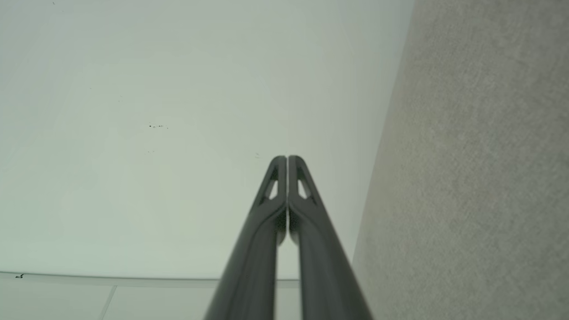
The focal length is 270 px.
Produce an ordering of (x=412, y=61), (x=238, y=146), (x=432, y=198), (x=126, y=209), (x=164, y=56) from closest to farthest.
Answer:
(x=432, y=198)
(x=412, y=61)
(x=164, y=56)
(x=238, y=146)
(x=126, y=209)

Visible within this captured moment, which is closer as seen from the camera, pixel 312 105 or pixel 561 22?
pixel 561 22

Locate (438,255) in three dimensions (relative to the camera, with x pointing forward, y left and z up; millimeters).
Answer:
(253, -144, -89)

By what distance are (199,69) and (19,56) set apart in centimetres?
42.4

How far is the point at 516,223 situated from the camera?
16.3 centimetres

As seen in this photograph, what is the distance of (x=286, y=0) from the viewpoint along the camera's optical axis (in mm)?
489

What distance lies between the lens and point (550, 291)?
143 mm

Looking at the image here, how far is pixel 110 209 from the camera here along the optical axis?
893mm

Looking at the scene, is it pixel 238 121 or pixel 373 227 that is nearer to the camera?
pixel 373 227

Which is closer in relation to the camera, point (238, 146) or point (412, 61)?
point (412, 61)

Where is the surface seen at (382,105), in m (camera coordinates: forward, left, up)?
(0.609, -0.222, 0.126)

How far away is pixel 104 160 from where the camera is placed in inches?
29.82

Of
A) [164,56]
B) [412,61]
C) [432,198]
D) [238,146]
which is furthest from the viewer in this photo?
[238,146]

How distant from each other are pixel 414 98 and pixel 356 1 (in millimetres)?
286

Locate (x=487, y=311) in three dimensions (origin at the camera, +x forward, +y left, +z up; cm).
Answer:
(19.0, -14.5, -10.8)

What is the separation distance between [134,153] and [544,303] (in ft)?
2.702

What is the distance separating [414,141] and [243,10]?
0.405 meters

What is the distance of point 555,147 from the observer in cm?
13.8

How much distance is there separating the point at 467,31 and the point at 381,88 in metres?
0.388

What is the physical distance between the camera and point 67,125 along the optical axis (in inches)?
27.20

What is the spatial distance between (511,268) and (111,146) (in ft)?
2.763

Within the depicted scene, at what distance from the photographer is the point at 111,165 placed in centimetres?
76.9

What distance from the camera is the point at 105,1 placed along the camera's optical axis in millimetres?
506
